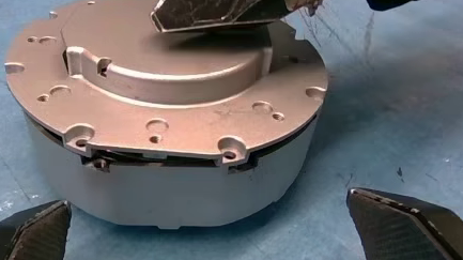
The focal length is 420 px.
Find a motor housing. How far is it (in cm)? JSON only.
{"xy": [180, 182], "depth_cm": 10.5}
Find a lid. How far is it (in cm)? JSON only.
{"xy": [148, 74], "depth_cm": 11.1}
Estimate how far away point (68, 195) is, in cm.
12.0
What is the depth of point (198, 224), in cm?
11.8
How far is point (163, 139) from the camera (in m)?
0.103
